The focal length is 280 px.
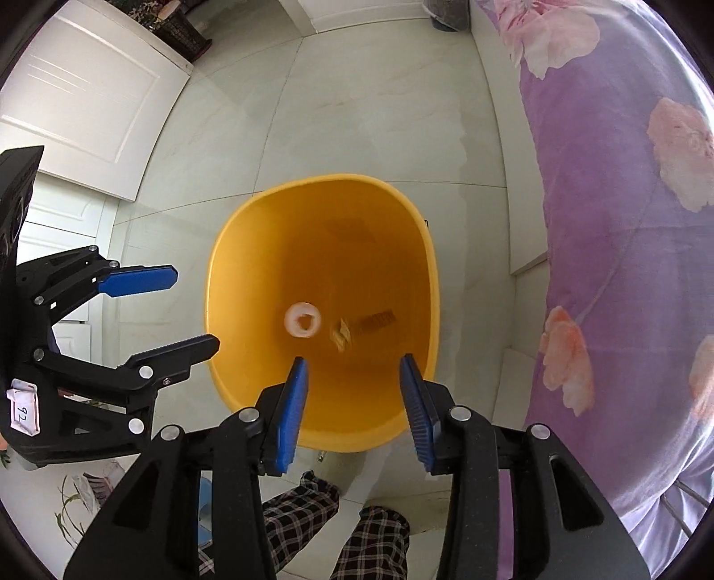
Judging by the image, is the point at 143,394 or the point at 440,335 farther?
the point at 440,335

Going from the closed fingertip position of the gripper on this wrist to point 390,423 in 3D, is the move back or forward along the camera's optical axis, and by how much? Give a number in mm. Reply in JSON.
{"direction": "forward", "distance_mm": 51}

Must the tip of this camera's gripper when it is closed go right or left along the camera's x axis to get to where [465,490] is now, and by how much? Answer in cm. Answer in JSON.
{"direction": "right", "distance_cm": 2.4}

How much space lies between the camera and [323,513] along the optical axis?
0.41 metres

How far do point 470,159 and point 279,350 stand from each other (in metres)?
0.56

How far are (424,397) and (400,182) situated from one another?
0.58m

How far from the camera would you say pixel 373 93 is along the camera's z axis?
622mm

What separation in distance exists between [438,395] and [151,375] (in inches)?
4.73

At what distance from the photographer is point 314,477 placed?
0.50 m

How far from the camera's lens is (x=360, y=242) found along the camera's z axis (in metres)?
0.35

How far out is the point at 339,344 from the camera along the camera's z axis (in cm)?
41.4

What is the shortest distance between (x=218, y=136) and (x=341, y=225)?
83.7 centimetres

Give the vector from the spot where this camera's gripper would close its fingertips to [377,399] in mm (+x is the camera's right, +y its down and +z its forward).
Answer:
(20, 71, 135)

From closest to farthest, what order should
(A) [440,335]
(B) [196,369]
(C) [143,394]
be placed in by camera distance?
(C) [143,394], (A) [440,335], (B) [196,369]

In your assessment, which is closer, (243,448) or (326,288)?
(243,448)

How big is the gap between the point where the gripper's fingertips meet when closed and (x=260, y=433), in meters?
0.07

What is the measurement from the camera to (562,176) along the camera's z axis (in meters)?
0.14

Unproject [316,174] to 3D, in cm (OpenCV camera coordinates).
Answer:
(-10.2, -30.1, 64.4)

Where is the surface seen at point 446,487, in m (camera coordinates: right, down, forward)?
(0.205, 0.446, 0.491)

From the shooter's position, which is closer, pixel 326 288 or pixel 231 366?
pixel 231 366

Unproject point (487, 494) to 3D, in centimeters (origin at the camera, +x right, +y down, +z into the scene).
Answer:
(3.0, 4.6, 4.6)

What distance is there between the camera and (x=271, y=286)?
33.3 centimetres

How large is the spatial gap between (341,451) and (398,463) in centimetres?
43.9

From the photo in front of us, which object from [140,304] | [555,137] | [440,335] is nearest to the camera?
[555,137]

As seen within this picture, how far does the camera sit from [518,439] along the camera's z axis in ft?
0.22

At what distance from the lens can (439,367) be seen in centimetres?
52.7

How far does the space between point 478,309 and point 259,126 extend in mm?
825
